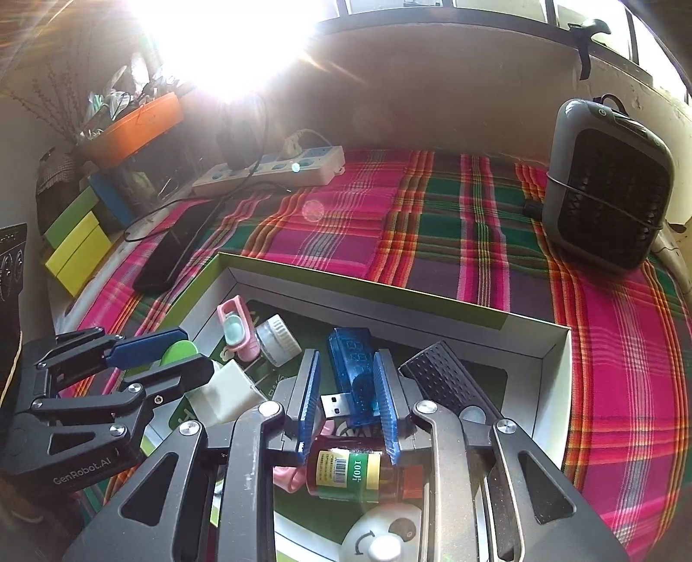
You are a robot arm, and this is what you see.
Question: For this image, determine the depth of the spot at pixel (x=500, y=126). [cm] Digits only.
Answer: 25.6

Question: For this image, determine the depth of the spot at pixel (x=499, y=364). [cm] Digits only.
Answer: 12.8

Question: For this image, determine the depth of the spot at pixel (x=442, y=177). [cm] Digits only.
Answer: 27.6

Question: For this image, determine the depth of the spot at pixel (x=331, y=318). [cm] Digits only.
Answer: 17.3

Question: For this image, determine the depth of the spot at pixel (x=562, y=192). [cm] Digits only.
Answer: 14.0

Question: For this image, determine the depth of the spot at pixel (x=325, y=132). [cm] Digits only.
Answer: 36.4

